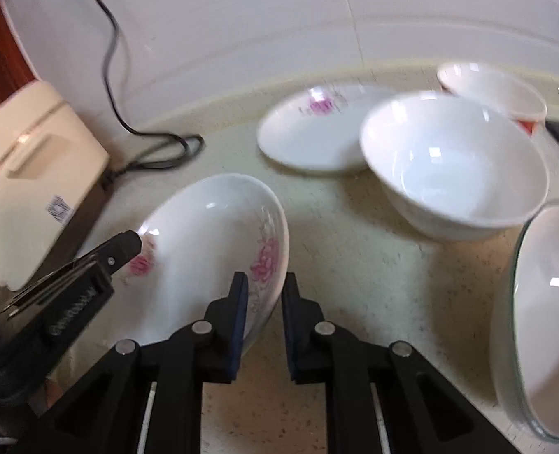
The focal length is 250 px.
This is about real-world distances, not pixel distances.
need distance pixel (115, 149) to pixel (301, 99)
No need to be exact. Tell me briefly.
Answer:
Approximately 35 cm.
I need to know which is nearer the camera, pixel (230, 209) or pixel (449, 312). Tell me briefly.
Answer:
Pixel (449, 312).
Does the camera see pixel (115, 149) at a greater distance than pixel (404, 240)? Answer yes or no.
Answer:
Yes.
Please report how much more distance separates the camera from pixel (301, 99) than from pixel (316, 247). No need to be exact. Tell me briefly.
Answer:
Something like 10 cm.
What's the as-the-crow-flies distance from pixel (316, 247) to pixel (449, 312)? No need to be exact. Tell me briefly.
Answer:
I'd say 9 cm.
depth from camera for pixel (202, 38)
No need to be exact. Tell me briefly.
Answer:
Depth: 24 cm.
